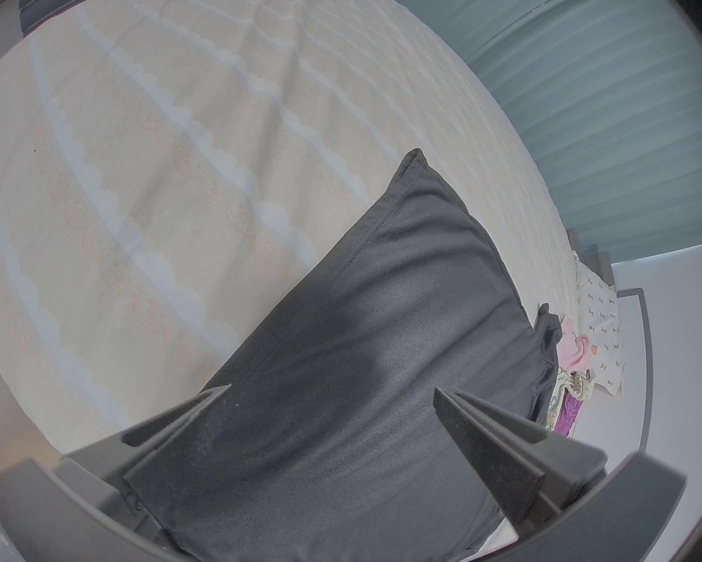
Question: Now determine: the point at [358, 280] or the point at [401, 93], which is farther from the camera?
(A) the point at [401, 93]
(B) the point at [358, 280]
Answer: A

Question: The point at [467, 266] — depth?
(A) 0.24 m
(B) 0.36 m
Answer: A

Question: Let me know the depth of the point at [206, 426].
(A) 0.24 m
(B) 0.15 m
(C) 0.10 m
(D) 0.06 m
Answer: D

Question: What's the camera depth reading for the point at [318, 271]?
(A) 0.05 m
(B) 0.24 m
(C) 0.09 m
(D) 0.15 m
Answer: D

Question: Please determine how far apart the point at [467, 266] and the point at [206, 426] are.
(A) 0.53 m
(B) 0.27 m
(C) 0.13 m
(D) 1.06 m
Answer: B

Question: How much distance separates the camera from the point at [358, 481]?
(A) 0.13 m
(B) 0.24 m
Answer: A

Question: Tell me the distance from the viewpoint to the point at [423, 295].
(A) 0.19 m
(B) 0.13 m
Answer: A

